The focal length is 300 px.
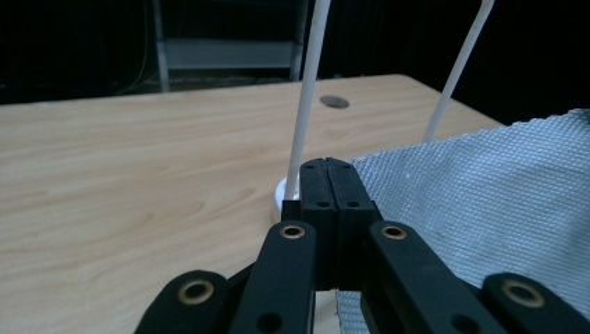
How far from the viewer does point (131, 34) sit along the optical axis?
1.638 metres

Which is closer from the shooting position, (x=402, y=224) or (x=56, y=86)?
(x=402, y=224)

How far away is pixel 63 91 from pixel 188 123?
1.671 m

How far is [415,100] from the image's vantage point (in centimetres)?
54.8

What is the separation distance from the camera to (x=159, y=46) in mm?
1412

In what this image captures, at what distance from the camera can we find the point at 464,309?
4.8cm

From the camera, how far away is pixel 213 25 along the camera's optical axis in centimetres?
181.0

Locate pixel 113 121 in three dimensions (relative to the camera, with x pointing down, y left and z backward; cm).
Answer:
(-5.4, 21.6, -35.6)

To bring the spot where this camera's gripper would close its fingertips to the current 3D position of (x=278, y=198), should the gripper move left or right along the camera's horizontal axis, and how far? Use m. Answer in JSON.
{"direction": "left", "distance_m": 0.023}

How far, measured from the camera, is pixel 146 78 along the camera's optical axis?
70.08 inches

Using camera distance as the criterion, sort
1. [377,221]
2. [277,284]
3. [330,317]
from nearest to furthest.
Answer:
[277,284] → [377,221] → [330,317]

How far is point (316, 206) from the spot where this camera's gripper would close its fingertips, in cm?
3.3

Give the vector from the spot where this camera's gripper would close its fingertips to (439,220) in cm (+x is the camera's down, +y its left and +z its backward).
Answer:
(2.4, -7.4, -6.2)

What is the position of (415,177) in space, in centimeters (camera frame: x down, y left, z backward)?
(0.6, -6.7, -16.9)

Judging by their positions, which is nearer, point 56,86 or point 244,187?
point 244,187

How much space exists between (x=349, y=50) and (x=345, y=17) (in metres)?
0.260

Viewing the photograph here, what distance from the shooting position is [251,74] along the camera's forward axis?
84.55 inches

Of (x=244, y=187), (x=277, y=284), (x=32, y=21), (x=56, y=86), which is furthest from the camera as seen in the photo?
(x=56, y=86)

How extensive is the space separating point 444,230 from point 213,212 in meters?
0.181

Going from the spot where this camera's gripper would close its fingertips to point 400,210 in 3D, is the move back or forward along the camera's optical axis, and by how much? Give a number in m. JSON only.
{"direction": "forward", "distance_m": 0.055}

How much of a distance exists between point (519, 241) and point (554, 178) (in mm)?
42

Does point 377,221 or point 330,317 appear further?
point 330,317

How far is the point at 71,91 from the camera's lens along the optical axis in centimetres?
143.3

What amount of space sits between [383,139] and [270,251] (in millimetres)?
373

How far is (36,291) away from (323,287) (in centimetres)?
20.6

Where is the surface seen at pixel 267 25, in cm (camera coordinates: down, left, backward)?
(-93.4, 18.1, -198.3)

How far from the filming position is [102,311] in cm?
18.6
